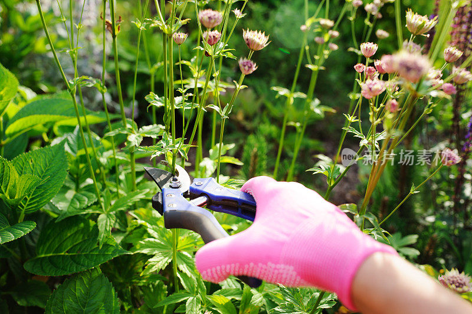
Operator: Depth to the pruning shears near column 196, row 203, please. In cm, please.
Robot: 47.8 centimeters
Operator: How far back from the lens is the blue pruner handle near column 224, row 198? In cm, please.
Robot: 49.0 centimeters
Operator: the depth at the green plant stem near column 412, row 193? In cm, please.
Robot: 55.8 centimeters
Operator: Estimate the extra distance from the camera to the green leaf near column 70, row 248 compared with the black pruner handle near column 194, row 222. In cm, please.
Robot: 18.9 centimeters
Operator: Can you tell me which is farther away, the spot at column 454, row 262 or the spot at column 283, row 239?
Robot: The spot at column 454, row 262
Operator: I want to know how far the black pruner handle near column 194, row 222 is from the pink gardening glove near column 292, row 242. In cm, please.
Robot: 9.5 centimeters
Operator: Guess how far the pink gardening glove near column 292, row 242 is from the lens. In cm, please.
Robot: 39.8 centimeters
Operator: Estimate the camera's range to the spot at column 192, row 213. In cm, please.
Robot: 45.2 centimeters
